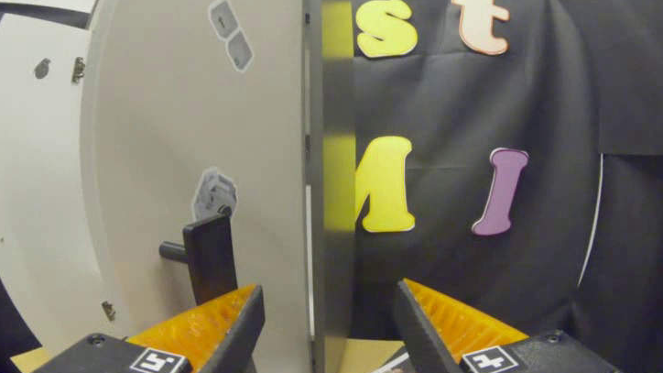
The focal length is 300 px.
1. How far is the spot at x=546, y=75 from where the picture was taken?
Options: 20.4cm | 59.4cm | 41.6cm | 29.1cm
59.4cm
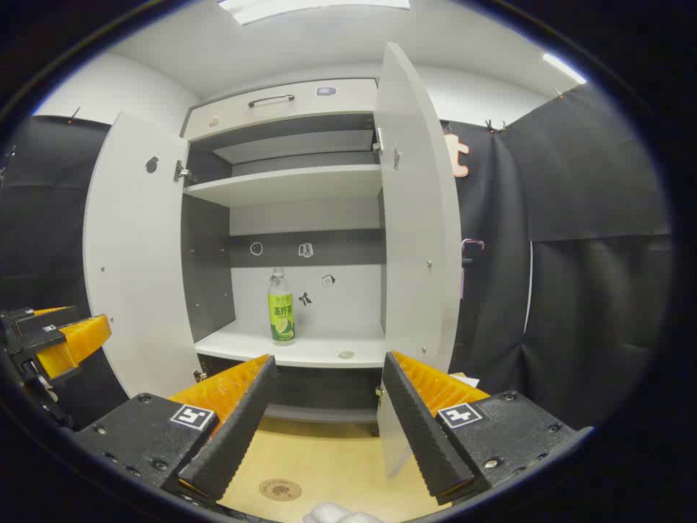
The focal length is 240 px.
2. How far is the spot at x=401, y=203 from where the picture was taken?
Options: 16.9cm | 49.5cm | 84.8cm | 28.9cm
28.9cm
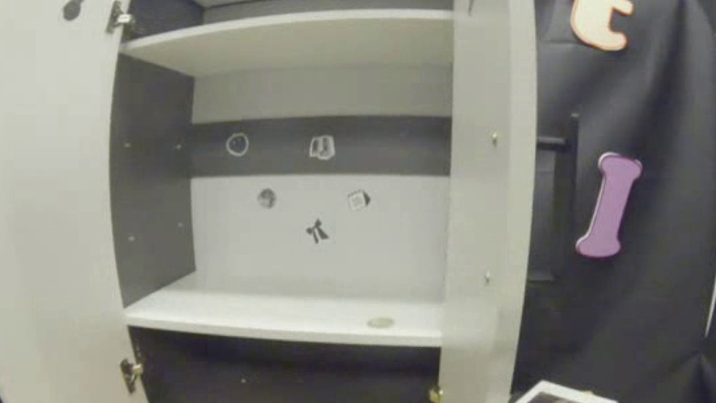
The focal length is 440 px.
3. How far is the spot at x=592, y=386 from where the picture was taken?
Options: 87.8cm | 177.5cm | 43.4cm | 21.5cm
87.8cm
